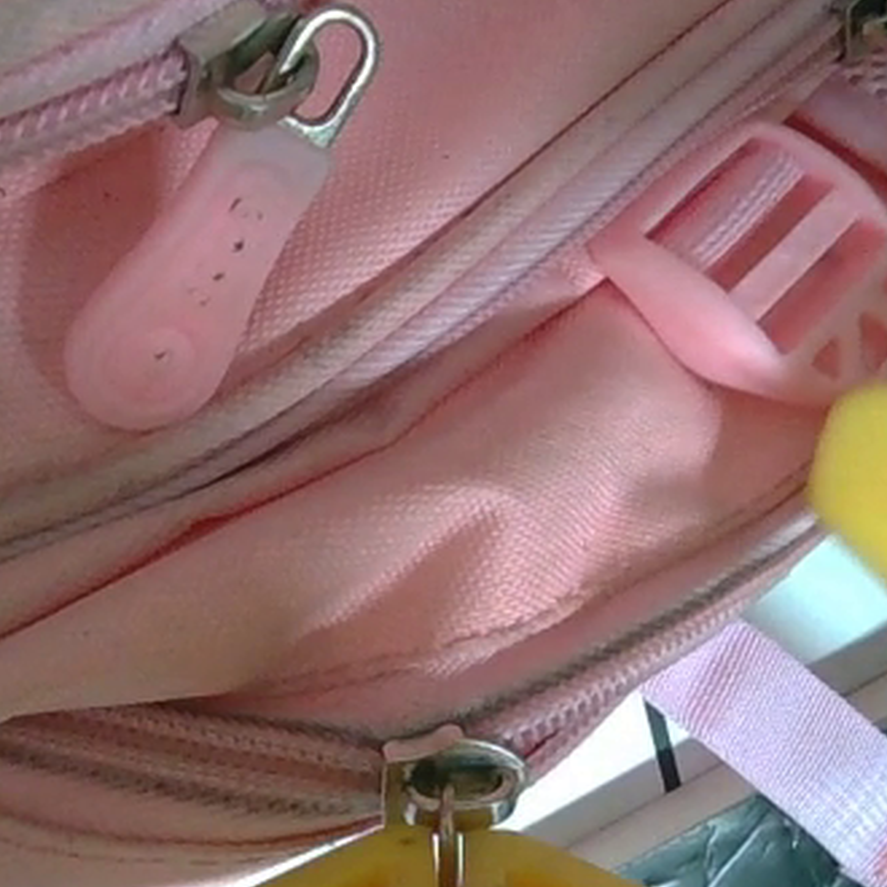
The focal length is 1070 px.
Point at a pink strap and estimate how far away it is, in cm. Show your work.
Position in the image: (740, 694)
Opposite edges: (774, 800), (853, 708)
Apparent size = √((853 − 774)² + (800 − 708)²) = 121 px
Real size ≈ 2.5 cm
Depth = focal length × real size / apparent size = 1070 × 2.5 / 121 = 22.1 cm
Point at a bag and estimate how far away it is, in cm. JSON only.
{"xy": [71, 463], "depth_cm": 10.5}
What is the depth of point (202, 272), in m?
0.100
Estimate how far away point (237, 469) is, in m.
0.111
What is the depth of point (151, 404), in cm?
10.3
